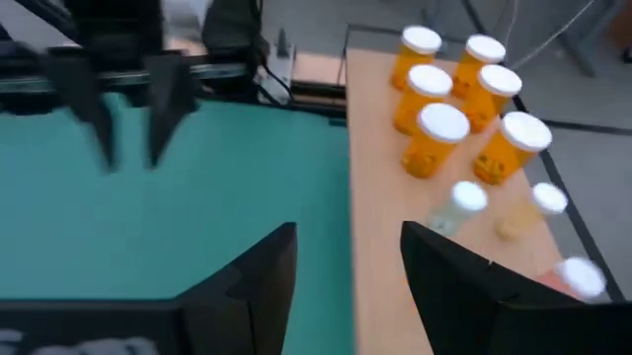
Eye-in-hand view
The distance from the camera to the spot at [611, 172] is 186.8 cm.
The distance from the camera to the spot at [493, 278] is 6.5 cm.
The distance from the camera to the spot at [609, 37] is 286.8 cm.
